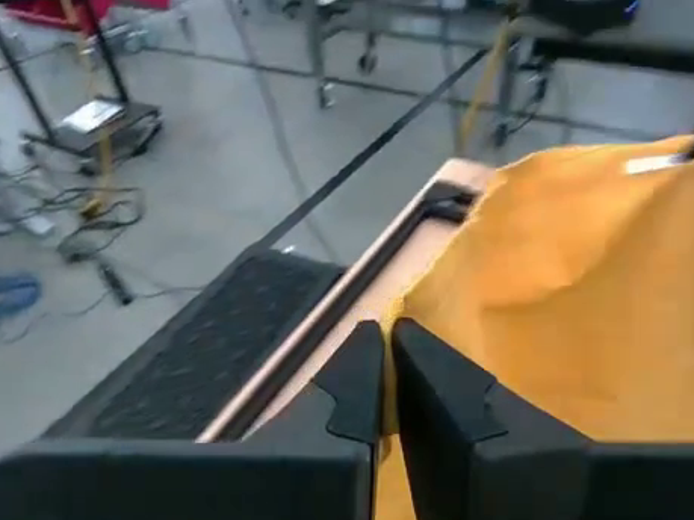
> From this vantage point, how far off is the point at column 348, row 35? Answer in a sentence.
The distance between the lens and the point at column 348, row 35 is 3.69 meters.
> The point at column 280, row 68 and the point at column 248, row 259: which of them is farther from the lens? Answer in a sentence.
Given the point at column 280, row 68 and the point at column 248, row 259, the farther one from the lens is the point at column 280, row 68.
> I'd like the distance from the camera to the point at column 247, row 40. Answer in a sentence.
The estimated depth of the point at column 247, row 40 from the camera is 3.80 meters.
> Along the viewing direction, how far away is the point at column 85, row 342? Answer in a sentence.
In this image, the depth of the point at column 85, row 342 is roughly 1.72 meters.
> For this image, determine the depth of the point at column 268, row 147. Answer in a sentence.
The camera is separated from the point at column 268, row 147 by 2.63 meters.
